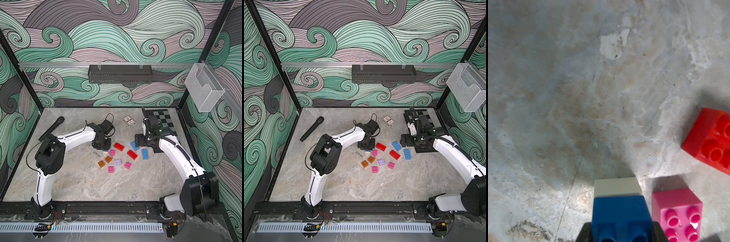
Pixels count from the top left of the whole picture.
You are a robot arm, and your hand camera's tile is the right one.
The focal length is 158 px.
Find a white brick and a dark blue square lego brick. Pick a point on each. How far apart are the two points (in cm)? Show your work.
White brick: at (617, 188), depth ~ 10.8 cm
Dark blue square lego brick: at (622, 230), depth ~ 8.4 cm
Offset in the image plane ~ 1.4 cm
Depth offset = 10.8 - 8.4 = 2.4 cm
Total distance = sqrt(offset in the image plane**2 + depth offset**2) = sqrt(1.4**2 + 2.4**2) = 2.8 cm
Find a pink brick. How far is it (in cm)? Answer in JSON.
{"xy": [677, 213], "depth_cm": 11.5}
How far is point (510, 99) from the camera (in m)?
0.100
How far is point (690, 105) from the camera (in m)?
0.111
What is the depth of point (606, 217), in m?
0.086
